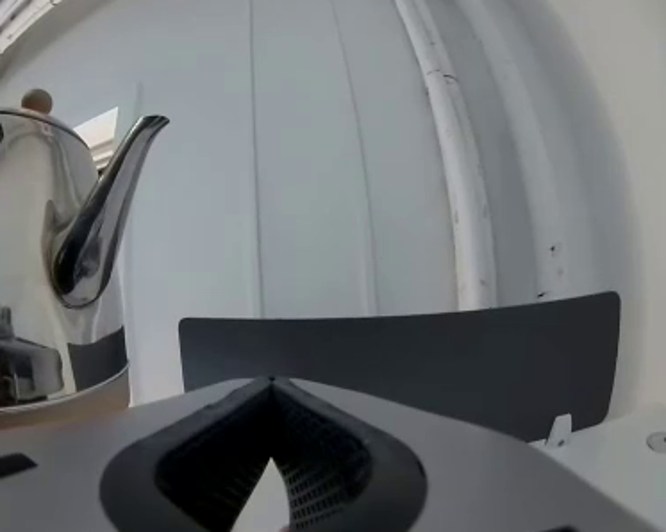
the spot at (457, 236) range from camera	61.4 cm
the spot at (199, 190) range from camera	71.0 cm
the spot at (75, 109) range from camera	75.2 cm
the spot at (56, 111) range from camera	76.1 cm
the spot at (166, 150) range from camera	71.8 cm
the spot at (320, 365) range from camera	42.1 cm
